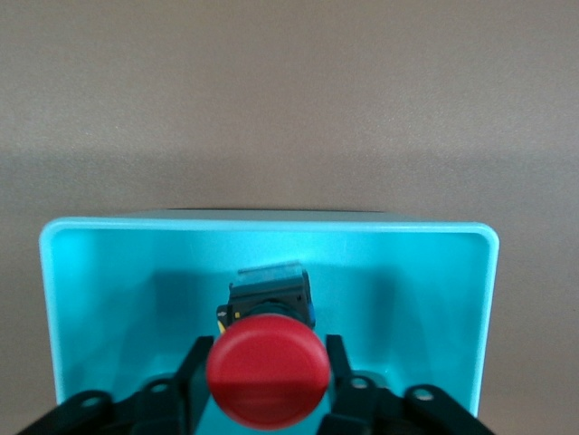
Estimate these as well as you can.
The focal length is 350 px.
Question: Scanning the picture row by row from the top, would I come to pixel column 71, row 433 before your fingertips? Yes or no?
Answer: no

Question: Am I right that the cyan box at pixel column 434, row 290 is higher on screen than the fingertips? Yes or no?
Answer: yes

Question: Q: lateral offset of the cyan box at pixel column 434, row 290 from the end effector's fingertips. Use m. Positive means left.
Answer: -0.071

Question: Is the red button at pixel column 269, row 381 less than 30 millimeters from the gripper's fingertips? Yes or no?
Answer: no

